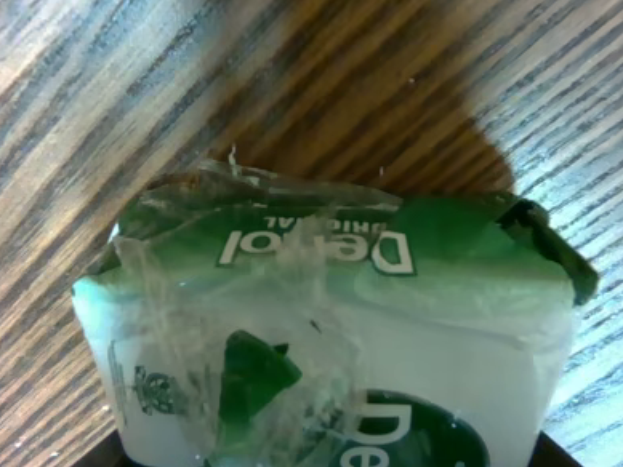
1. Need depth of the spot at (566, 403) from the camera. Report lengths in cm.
9.5 centimeters
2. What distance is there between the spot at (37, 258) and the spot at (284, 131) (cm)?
4.4 centimeters
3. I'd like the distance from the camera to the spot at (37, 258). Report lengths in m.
0.081 meters
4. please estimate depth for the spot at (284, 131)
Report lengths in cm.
7.0 centimeters
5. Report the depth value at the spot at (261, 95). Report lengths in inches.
2.7 inches
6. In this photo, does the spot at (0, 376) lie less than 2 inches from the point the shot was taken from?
no
